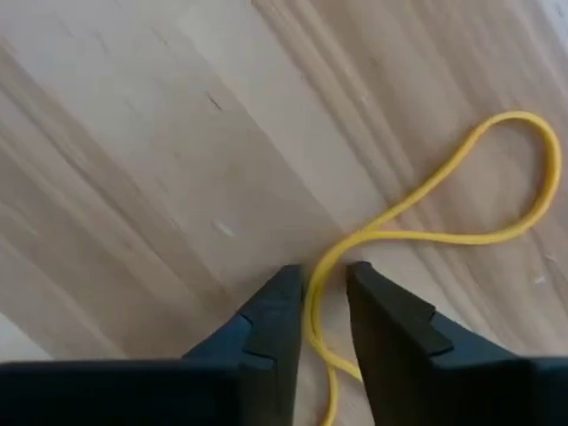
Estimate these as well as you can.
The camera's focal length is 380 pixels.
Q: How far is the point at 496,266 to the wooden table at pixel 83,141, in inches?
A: 4.7
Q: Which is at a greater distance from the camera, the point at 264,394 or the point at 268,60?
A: point at 268,60
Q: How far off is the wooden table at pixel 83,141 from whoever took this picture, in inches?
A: 3.9
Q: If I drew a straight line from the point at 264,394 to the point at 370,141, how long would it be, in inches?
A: 2.9
